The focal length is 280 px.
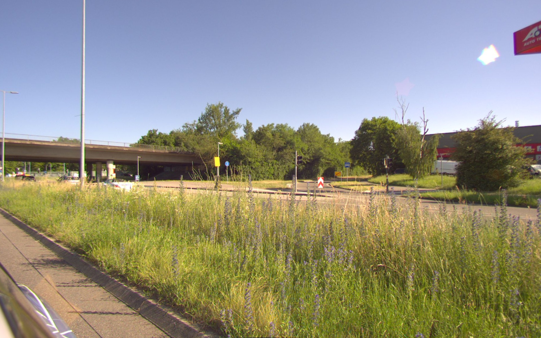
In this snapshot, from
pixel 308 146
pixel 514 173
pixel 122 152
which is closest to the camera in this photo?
pixel 514 173

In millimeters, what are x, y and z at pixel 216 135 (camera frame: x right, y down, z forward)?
(-10272, -6517, 57833)

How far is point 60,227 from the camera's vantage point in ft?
21.3

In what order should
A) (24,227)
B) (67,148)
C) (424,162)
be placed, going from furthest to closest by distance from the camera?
(67,148)
(424,162)
(24,227)

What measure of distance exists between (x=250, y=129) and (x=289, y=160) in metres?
14.1

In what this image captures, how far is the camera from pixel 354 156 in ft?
214

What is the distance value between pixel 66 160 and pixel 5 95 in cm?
2731

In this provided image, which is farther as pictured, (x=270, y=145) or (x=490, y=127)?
(x=270, y=145)

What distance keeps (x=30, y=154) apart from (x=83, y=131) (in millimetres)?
43342

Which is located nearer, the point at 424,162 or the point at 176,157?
the point at 424,162

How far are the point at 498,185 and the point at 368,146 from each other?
40194mm

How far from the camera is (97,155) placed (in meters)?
51.4

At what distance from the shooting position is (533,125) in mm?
40835

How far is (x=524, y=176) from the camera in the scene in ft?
74.2

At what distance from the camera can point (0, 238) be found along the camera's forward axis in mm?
6700

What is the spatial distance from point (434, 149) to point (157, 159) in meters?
50.2

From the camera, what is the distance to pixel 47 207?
969cm

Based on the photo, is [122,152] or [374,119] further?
[374,119]

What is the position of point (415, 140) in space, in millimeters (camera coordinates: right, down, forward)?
(17370, -3079, 32750)

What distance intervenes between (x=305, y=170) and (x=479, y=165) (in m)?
50.7

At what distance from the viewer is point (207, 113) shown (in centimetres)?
6063

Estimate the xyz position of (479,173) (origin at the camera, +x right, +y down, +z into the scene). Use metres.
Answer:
(18.08, 0.47, 23.82)

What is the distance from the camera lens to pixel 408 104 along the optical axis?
33717 millimetres
